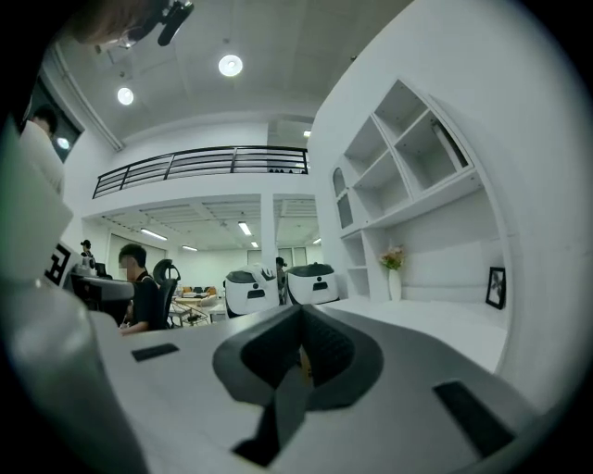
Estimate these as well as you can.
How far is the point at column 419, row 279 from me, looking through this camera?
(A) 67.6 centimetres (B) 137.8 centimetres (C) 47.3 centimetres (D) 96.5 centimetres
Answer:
A
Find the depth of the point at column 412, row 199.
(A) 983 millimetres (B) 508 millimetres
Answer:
B
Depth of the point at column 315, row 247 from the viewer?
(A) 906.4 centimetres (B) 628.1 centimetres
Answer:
B
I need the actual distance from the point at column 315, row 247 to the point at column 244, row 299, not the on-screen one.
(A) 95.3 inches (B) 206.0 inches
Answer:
B
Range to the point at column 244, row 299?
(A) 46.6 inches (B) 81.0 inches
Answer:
A
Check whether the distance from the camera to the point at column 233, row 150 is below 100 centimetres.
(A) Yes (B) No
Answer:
B
